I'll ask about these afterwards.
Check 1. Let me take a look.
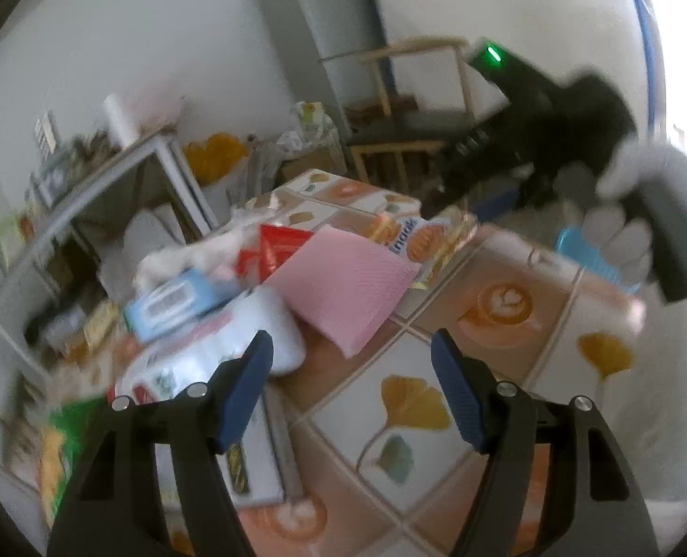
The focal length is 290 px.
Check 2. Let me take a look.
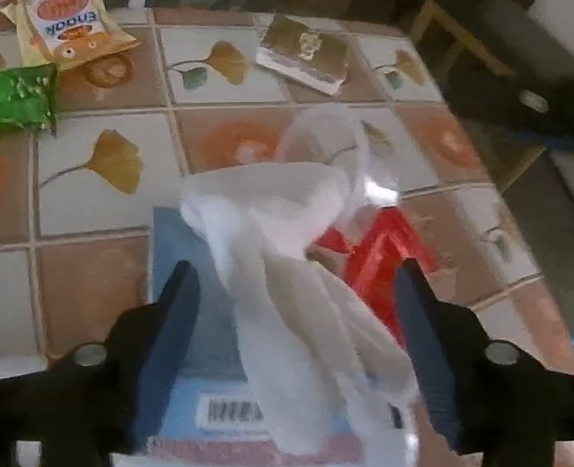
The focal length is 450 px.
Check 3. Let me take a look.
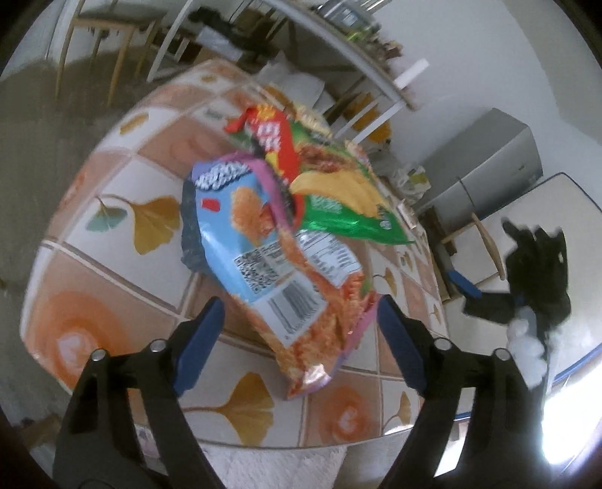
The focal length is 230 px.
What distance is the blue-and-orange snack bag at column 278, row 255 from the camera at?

152mm

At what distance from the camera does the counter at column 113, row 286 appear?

96mm

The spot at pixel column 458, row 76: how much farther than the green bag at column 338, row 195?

1201mm

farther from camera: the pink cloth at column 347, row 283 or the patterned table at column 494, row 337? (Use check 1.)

The pink cloth

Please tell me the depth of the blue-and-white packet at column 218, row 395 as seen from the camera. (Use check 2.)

121mm

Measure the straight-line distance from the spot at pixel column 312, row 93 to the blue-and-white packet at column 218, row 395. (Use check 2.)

291mm

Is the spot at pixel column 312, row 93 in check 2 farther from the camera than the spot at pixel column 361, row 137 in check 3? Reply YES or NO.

NO

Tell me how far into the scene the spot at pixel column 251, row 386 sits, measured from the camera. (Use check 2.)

122mm

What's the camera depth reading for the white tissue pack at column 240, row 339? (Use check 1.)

169mm

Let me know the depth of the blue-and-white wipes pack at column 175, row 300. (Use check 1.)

169mm

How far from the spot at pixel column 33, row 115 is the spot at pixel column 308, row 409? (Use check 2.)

236mm

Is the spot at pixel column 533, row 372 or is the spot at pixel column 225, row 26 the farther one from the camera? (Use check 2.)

The spot at pixel column 225, row 26

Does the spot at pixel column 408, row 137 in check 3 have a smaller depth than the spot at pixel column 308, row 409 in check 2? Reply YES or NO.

NO

